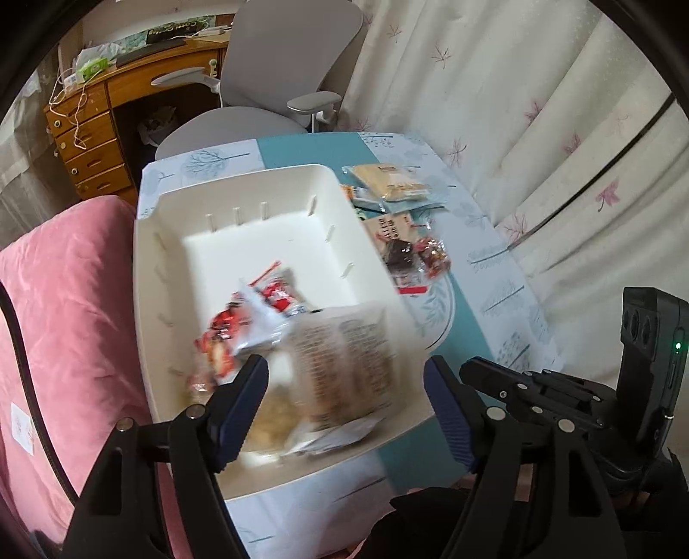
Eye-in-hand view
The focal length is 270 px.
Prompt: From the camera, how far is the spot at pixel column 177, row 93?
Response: about 97.4 cm

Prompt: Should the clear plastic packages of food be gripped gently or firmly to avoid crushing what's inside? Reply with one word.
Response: Gently

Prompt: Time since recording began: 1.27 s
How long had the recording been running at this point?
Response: 1.27 s

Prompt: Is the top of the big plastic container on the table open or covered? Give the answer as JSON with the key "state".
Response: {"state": "open"}

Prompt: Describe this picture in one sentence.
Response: A gripper reaches over a table where a white plastic bin holds some packaged items, with more packets lying beside it and a grey chair, a wooden desk, pale curtains and something pink around the table.

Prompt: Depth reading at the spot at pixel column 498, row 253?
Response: about 47.4 cm

